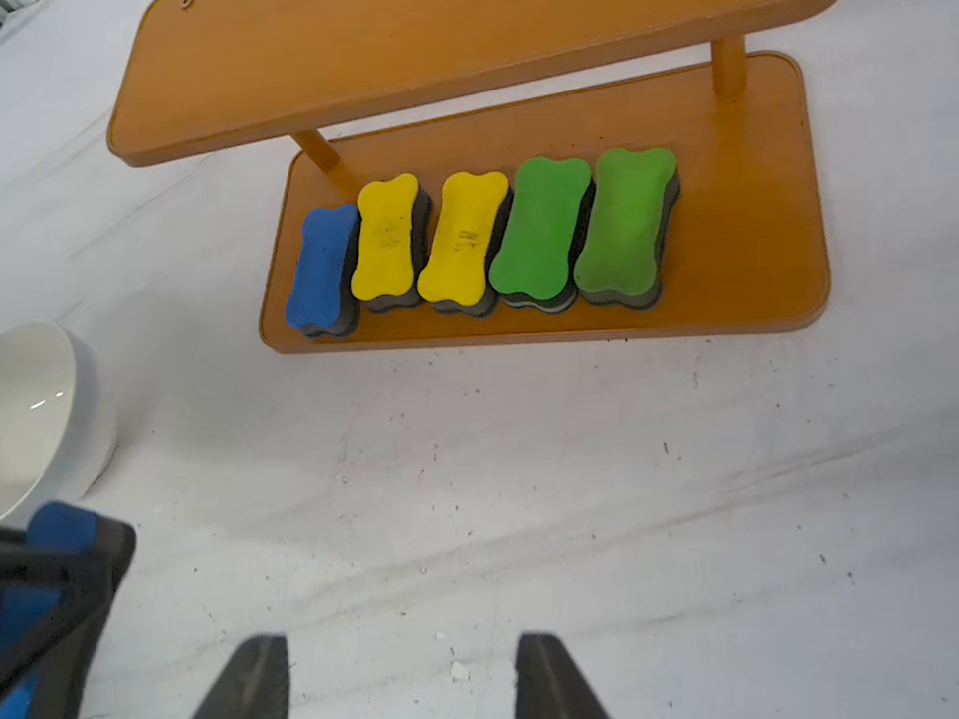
Question: How far should the end effector advance along its axis to be level with the green eraser seen at (619, 264) (centimetres)?
Answer: about 21.6 cm

Question: how far left-right is the green eraser seen at (619, 264) relative to the hand
(Unit: centimetres)
Answer: right 9.8 cm

Question: Moving forward 20 cm along where it's aimed, does the hand stay short of the blue eraser seen at (320, 309)? Return a boolean.
Answer: true

Question: The gripper needs to line up with the blue eraser seen at (320, 309); what side-to-side move does that take (centimetres)?
Answer: left 4.6 cm

